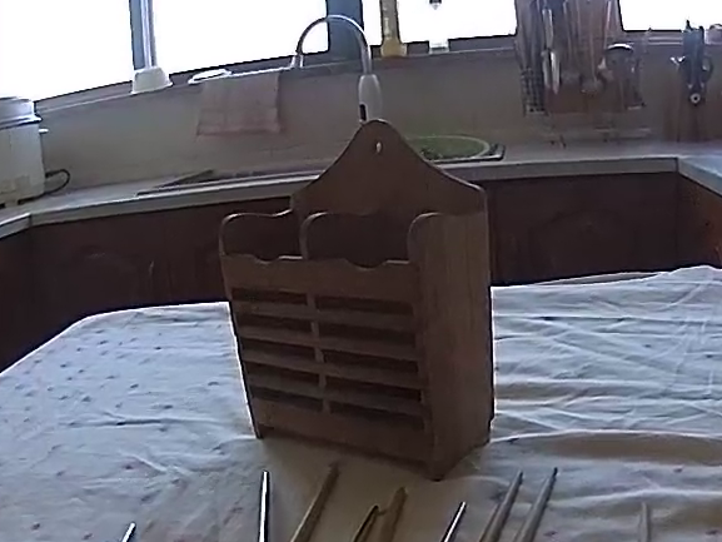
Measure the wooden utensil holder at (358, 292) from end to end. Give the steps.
Physical size ~ 18.5 cm
Edge pixels: (351, 141), (360, 451)
Apparent size = sqrt((360 - 351)**2 + (451 - 141)**2) = 310 px
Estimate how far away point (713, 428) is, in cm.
43.0
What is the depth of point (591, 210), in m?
1.488
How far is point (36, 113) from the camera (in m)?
2.053
